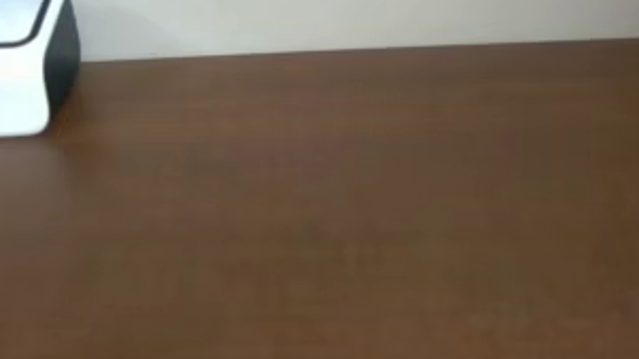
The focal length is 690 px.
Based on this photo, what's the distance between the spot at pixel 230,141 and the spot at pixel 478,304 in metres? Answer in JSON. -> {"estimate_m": 0.23}
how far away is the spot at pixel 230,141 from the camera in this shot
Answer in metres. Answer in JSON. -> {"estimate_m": 0.50}
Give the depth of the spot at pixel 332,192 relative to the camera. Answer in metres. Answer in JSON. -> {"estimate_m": 0.44}
